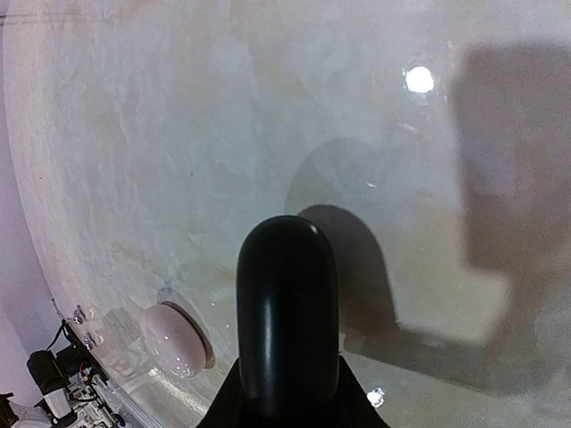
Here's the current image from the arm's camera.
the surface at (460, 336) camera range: 8 cm
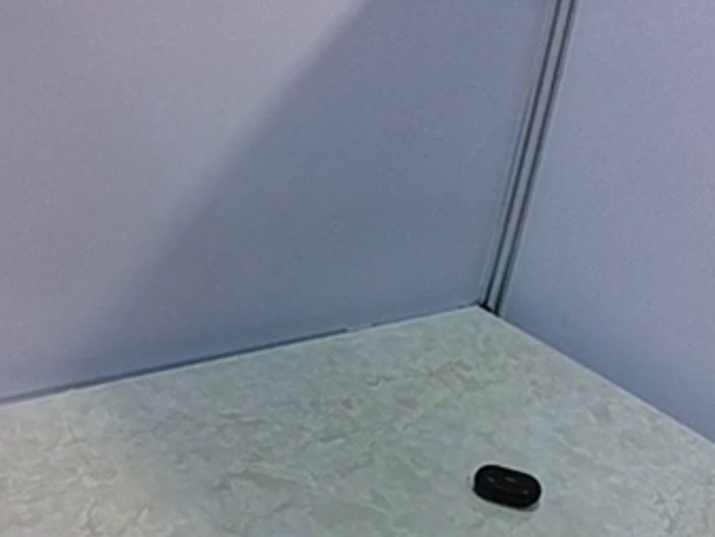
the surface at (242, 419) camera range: 72 cm
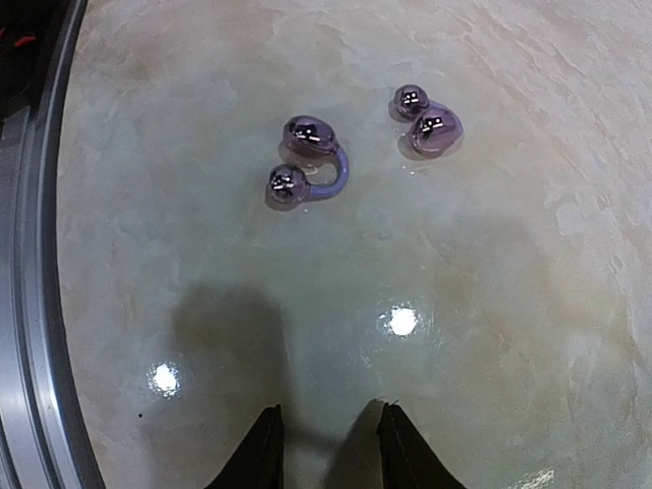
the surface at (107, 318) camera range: 10 cm
